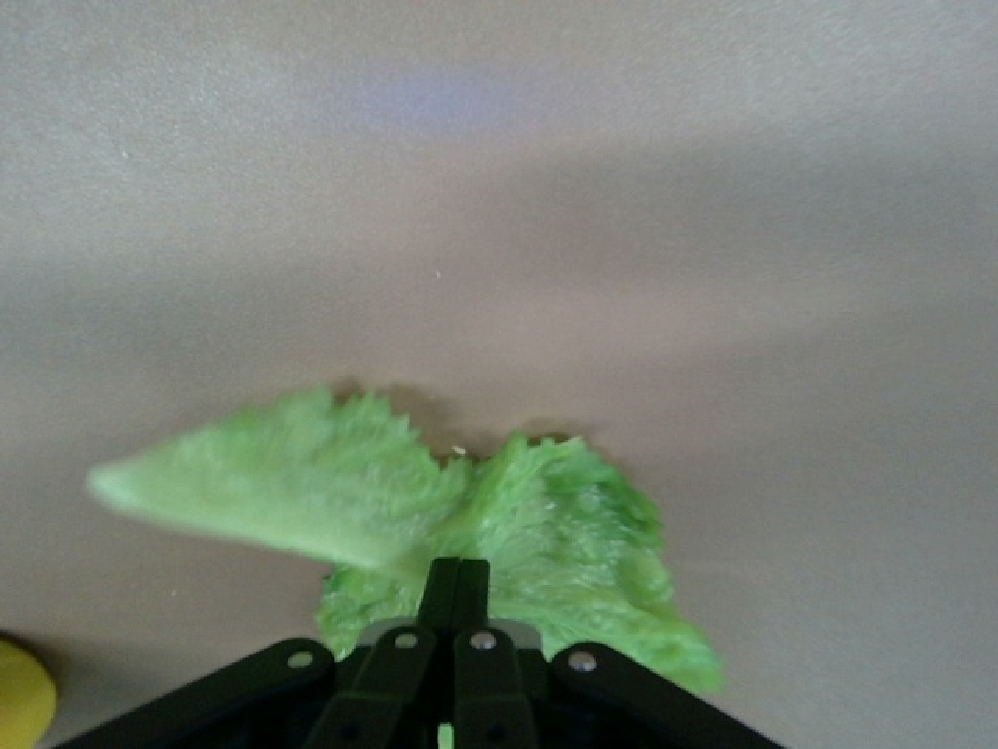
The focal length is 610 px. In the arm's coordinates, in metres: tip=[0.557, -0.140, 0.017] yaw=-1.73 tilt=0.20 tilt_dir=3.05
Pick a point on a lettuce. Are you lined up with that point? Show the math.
Lettuce: pixel (317, 476)
Spot straight below the gripper: (465, 553)
Offset right in the image ~ -0.038 m
Offset up in the image ~ 0.033 m
Image right, in the arm's axes = (cos(yaw), sin(yaw)) = (cos(-1.73), sin(-1.73)) = (-0.159, -0.987)
Image up, in the arm's axes = (-sin(yaw), cos(yaw)) = (0.987, -0.159)
Move = offset right * image right + offset up * image up = -0.038 * (-0.159, -0.987) + 0.033 * (0.987, -0.159) = (0.039, 0.032) m
Goal = tip + move = (0.557, -0.140) + (0.039, 0.032) = (0.596, -0.108) m
Distance to move = sqrt(0.039**2 + 0.032**2) = 0.050 m
Lined up (within 0.02 m)? 0.050 >= 0.02, so no
